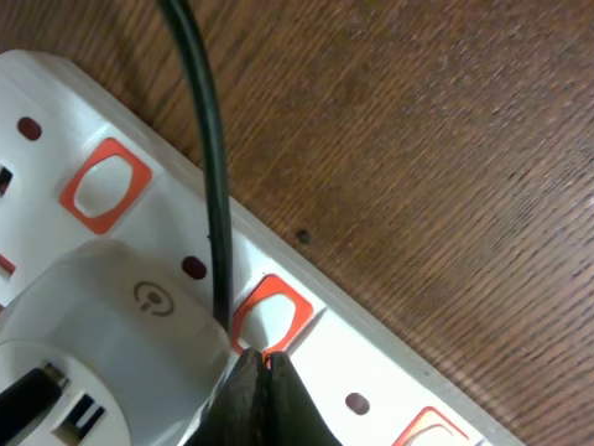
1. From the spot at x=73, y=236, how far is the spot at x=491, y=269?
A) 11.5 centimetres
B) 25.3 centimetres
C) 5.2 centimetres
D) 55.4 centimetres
A
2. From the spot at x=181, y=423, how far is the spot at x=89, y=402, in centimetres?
1.8 centimetres
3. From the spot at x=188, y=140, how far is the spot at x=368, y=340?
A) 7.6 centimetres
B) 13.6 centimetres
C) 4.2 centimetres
A
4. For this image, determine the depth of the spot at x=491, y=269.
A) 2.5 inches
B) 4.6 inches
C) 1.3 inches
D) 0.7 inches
B
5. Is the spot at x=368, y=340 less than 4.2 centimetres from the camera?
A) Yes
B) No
B
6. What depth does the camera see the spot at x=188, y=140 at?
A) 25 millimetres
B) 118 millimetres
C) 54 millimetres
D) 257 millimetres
B
